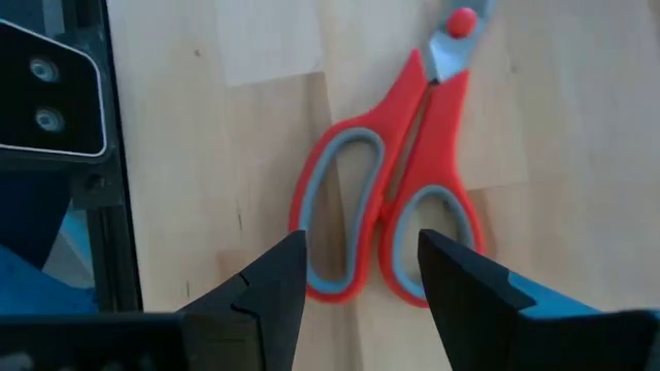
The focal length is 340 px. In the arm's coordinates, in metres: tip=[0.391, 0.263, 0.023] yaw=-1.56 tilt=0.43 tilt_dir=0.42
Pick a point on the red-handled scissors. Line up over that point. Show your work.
Red-handled scissors: at (387, 223)
Going straight down, the gripper lands at: (372, 237)
Gap right in the picture ≈ 0.005 m
Gap up in the picture ≈ 0.005 m
Picture right, in the arm's axes = (cos(yaw), sin(yaw)) = (cos(-1.56), sin(-1.56)) = (0.011, -1.000)
Picture up, in the arm's axes = (-sin(yaw), cos(yaw)) = (1.000, 0.011)
Move = gap right × picture right + gap up × picture up = 0.005 × (0.011, -1.000) + 0.005 × (1.000, 0.011) = (0.005, -0.005) m
New position = tip + move = (0.391, 0.263) + (0.005, -0.005) = (0.396, 0.258) m
Length of the move = √(0.005² + (-0.005)²) = 0.007 m
Lined up before the move (within 0.02 m)? 0.007 < 0.02, so yes
